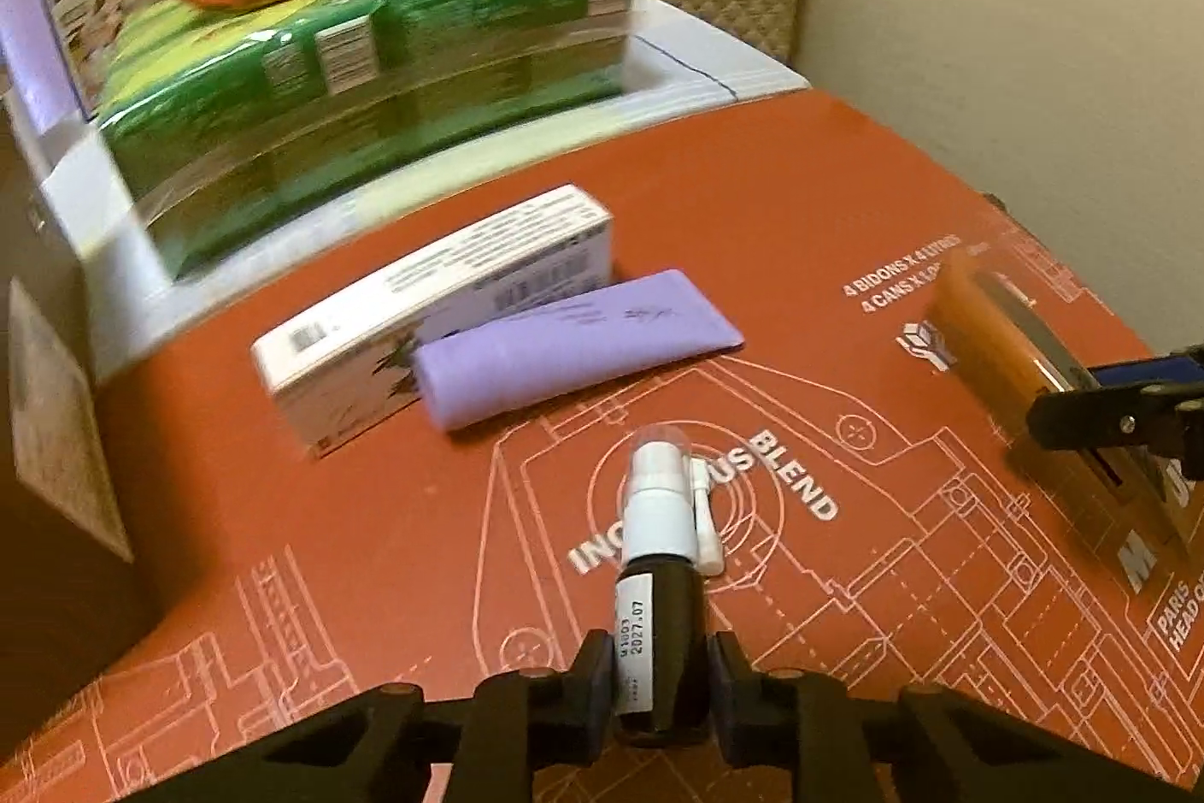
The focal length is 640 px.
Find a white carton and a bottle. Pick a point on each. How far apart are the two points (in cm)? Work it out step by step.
White carton: pixel (334, 369), depth ≈ 17.2 cm
Bottle: pixel (662, 611), depth ≈ 15.0 cm
Gap in the image plane ≈ 11.9 cm
Depth gap = 17.2 − 15.0 = 2.2 cm
Total distance = √(gap in the image plane² + depth gap²) = √(11.9² + 2.2²) = 12.1 cm
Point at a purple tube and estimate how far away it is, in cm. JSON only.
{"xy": [543, 353], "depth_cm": 19.3}
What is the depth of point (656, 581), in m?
0.156
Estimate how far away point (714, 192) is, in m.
0.277
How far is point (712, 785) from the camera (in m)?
0.157
